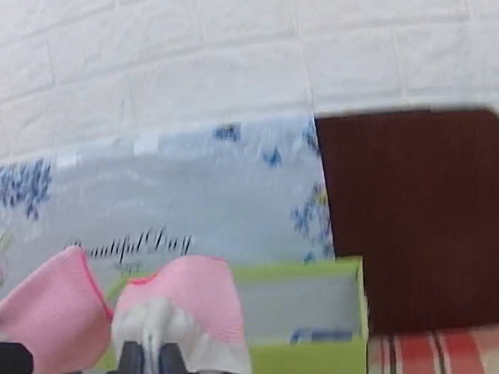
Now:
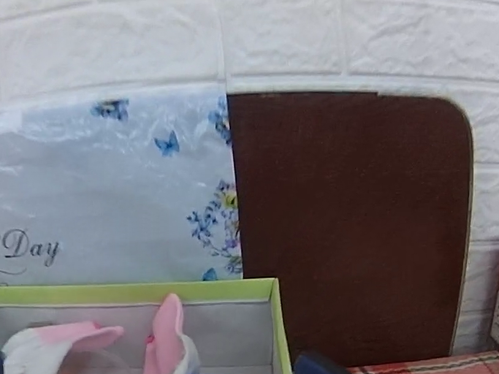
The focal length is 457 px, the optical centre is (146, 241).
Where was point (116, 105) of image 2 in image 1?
[231, 129]
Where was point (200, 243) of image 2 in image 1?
[301, 233]
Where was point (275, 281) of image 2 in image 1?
[360, 262]
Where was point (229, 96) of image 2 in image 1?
[316, 119]
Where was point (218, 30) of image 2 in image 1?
[304, 66]
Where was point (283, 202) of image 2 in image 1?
[363, 198]
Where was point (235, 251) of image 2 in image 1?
[328, 238]
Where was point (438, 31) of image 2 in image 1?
[477, 49]
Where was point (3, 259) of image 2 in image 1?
[146, 253]
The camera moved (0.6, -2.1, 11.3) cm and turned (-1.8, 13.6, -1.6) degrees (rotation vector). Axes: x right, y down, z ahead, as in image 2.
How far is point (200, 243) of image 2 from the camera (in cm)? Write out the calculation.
Same point in image 1: (301, 233)
Lens distortion: too large to triangulate
Depth by eye ≈ 37.5 cm
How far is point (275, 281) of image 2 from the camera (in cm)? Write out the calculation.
Same point in image 1: (360, 262)
Lens distortion: too large to triangulate
Depth by eye ≈ 36.0 cm
